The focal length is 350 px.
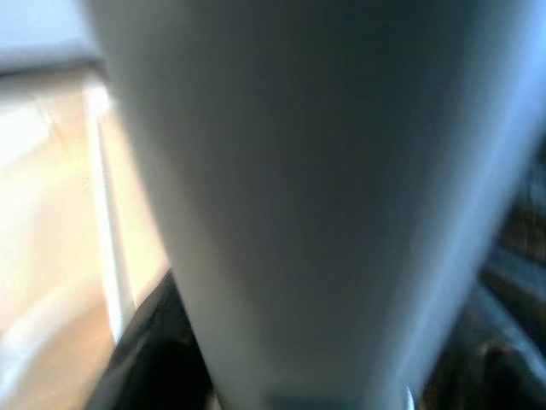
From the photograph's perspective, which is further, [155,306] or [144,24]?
[155,306]

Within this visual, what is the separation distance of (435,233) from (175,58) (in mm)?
46

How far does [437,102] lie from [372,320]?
37mm

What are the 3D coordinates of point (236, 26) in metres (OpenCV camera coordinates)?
(-0.004, -0.021, 0.041)

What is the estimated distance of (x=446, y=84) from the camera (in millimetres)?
44

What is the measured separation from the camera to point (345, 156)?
0.046 metres

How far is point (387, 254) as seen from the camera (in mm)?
54

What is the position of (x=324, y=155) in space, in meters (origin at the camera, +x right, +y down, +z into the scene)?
(0.007, -0.006, 0.046)

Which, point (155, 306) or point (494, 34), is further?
point (155, 306)

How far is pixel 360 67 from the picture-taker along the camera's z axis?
0.042 metres

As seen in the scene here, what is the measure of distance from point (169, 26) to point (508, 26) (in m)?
0.044

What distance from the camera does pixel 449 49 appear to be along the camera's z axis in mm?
42

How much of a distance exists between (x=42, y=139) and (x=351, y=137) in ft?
0.900

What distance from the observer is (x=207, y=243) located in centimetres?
5.7

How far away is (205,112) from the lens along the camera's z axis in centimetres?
4.7

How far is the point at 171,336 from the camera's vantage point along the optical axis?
61mm

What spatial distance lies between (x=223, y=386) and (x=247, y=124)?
0.165 feet

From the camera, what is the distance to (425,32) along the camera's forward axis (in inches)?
1.60

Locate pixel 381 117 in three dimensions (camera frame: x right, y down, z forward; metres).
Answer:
(0.014, -0.011, 0.044)

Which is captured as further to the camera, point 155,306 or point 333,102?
point 155,306

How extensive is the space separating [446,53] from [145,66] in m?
0.038
